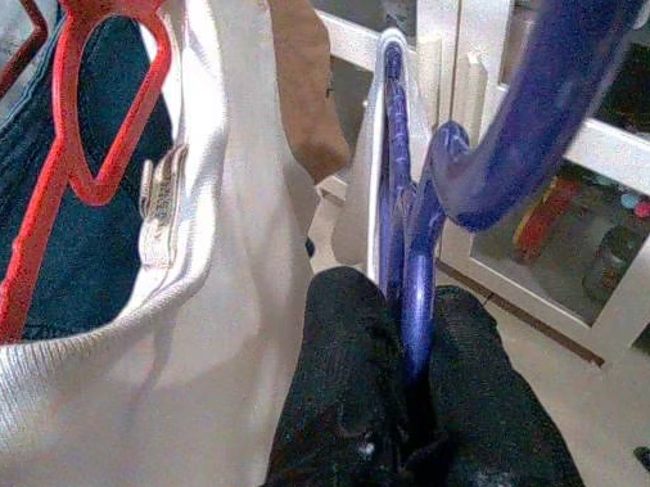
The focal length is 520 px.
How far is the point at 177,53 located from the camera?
7.27 inches

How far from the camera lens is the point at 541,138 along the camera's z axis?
5.2 cm

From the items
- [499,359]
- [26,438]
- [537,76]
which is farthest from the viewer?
[26,438]

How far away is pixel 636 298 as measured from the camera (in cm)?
77.1

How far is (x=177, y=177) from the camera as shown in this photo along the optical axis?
16.9 centimetres

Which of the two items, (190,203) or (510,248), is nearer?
(190,203)

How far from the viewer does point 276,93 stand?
274 millimetres

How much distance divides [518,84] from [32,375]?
0.098 m

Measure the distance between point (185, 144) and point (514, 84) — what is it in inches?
5.48

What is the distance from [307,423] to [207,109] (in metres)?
0.134

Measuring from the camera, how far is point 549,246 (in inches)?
35.23

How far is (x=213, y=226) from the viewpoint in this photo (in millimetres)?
162

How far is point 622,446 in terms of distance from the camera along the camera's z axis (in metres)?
0.826

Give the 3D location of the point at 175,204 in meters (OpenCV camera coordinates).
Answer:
(-0.047, -0.012, 0.165)

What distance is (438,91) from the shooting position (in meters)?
0.760

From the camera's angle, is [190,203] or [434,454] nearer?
[434,454]

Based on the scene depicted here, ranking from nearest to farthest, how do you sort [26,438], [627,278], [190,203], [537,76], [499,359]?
[537,76]
[499,359]
[26,438]
[190,203]
[627,278]

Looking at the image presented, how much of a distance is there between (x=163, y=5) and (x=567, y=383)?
922 millimetres

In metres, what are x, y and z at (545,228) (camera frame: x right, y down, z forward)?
(0.376, -0.026, 0.867)

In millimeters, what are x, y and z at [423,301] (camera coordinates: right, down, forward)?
(15, 9, 78)

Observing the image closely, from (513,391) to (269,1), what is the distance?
0.865ft

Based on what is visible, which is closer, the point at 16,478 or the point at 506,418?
the point at 506,418
